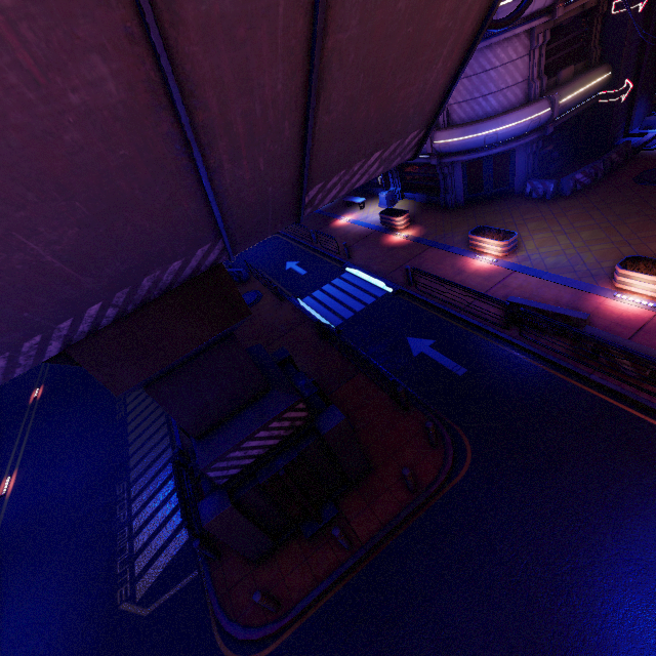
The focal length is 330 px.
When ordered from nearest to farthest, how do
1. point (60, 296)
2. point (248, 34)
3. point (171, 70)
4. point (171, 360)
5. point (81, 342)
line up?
point (171, 70), point (248, 34), point (60, 296), point (81, 342), point (171, 360)

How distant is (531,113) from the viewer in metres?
16.2

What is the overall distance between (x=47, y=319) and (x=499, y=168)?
22130mm

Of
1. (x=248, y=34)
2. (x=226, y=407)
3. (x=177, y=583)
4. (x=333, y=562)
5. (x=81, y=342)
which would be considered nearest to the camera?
(x=248, y=34)

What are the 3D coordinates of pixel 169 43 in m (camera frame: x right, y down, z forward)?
(-1.16, -2.08, 2.40)

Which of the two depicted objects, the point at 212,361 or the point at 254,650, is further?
the point at 254,650

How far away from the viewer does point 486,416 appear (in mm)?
10109

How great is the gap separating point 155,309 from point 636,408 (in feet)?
39.5

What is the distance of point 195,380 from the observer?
22.1ft

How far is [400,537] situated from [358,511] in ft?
4.04

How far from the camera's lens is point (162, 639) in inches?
332

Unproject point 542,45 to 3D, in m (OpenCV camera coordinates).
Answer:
(10.17, -13.37, 15.53)

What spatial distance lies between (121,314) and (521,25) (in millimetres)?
19754

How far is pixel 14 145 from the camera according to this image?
2359 mm

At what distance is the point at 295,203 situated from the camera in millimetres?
5461

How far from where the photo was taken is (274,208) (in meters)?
5.19

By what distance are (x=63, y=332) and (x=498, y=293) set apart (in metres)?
14.3

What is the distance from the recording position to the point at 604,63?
1764 cm

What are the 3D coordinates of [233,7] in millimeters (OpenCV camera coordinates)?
(-710, -2399, 2457)

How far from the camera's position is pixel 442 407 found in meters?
10.8

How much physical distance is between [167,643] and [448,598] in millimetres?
7110

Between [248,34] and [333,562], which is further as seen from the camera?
[333,562]

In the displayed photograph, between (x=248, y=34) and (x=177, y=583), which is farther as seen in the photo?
(x=177, y=583)
